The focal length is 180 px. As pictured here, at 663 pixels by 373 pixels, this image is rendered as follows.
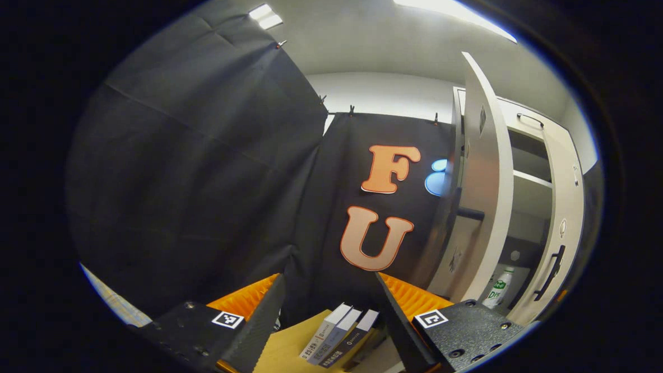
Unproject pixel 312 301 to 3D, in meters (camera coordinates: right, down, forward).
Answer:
(-0.100, 0.683, 0.754)

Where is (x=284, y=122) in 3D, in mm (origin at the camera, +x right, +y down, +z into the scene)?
(-193, -299, 679)

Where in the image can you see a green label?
[500,289]

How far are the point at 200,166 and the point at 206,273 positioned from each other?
0.396 meters

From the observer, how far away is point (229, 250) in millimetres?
511

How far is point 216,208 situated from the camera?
0.458 m

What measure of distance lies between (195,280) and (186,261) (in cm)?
9.7

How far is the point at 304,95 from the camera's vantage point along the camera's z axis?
0.774 meters

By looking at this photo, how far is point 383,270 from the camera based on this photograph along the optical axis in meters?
0.658

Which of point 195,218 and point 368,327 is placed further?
point 195,218

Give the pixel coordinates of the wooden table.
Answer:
(287, 359)

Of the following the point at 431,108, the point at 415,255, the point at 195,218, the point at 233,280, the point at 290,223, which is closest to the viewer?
the point at 195,218

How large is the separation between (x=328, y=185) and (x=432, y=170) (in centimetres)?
51.0

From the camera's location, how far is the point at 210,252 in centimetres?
44.0

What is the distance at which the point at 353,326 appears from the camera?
0.326 m

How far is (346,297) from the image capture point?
0.690 metres

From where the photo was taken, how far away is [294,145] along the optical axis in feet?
2.520

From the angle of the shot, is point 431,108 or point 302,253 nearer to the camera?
point 302,253

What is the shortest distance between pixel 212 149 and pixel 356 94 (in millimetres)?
1917
